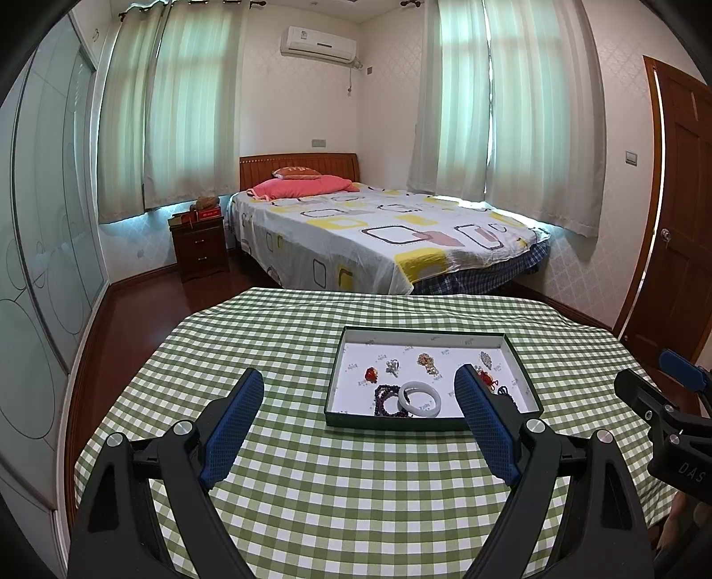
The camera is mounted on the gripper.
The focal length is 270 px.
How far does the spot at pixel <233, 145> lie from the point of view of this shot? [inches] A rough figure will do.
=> 76 in, roughly.
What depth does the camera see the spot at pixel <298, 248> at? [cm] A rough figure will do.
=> About 119 cm from the camera.
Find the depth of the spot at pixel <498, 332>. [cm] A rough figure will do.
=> Somewhere near 50 cm.
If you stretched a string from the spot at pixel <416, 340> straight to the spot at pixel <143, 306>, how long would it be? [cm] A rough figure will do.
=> That's roughly 201 cm.
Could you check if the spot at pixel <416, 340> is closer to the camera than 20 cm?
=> No.
